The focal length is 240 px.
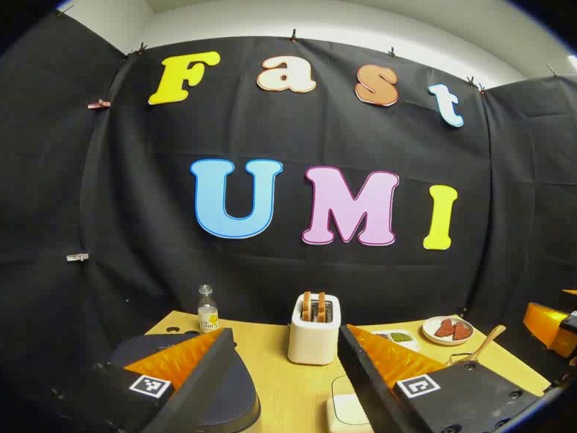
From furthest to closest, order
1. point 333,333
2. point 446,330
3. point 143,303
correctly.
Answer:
point 143,303 → point 446,330 → point 333,333

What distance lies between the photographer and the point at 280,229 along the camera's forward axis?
2.576 feet

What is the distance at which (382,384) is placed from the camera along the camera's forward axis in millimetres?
62

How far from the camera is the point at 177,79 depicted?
0.789 metres

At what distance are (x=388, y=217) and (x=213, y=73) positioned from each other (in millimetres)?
978

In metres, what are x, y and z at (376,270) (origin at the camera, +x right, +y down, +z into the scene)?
(0.316, 0.219, 0.784)

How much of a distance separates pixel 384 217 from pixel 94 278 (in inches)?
46.07

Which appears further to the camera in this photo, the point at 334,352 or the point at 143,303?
the point at 143,303

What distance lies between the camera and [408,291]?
0.780 metres

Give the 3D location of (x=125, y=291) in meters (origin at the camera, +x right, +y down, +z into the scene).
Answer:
(-0.652, 0.337, 0.738)

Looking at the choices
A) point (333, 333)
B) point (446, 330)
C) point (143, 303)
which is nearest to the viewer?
point (333, 333)

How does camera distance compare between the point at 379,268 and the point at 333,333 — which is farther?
the point at 379,268

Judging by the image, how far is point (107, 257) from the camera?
72.4cm

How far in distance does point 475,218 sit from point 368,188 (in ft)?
1.725

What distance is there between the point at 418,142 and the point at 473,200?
373mm

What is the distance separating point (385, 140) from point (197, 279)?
2.941 ft

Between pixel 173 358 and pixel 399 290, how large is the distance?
874 millimetres

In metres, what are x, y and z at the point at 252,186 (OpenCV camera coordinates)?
(-0.123, -0.116, 0.790)

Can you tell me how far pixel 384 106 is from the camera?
2.614 feet

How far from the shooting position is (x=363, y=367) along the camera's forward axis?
80 mm

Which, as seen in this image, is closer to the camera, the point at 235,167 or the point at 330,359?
the point at 330,359

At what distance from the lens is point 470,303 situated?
685 mm

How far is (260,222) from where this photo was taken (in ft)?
2.570
